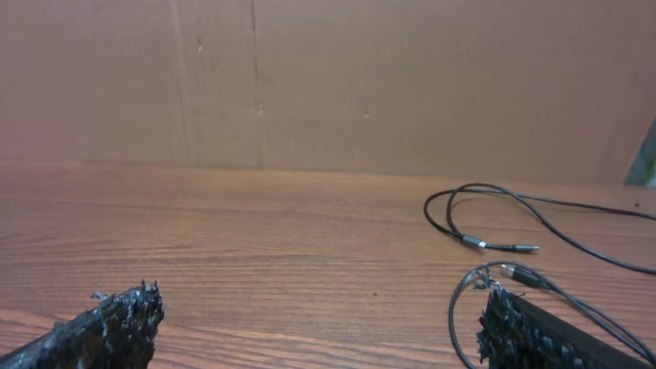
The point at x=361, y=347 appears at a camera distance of 29.2 centimetres.
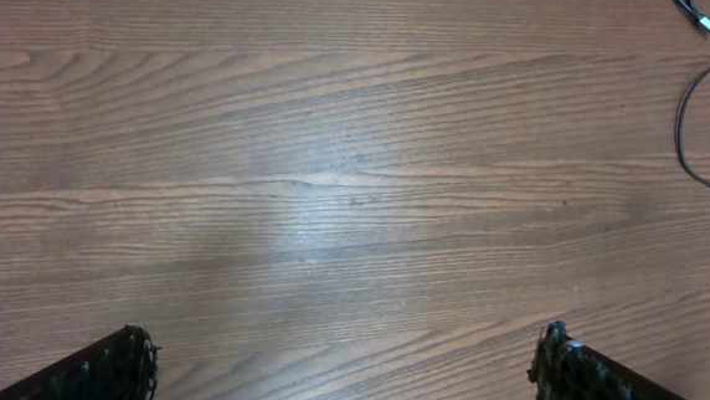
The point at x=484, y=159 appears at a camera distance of 42.8 centimetres.
